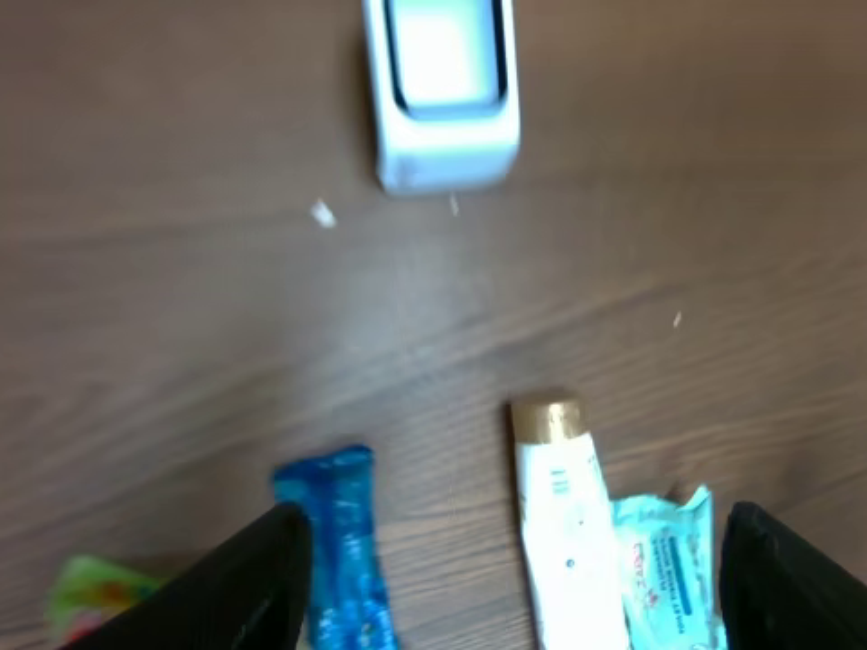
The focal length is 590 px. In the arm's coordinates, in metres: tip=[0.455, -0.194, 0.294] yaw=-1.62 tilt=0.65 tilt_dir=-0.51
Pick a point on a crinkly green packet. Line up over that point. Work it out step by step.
Crinkly green packet: at (663, 531)
Spot straight below the gripper: (354, 429)
Error right in the picture ≈ 0.210 m
Error up in the picture ≈ -0.070 m
Picture right, in the arm's axes = (cos(yaw), sin(yaw)) = (cos(-1.62), sin(-1.62)) = (-0.049, -0.999)
Picture up, in the arm's axes = (-sin(yaw), cos(yaw)) = (0.999, -0.049)
Move = error right · picture right + error up · picture up = 0.210 · (-0.049, -0.999) + (-0.070) · (0.999, -0.049) = (-0.080, -0.206) m
Goal = tip + move = (0.455, -0.194) + (-0.080, -0.206) = (0.375, -0.400) m
Distance to move = √((-0.080)² + (-0.206)²) = 0.221 m
Lined up to begin with (within 0.02 m)? 0.221 ≥ 0.02, so no
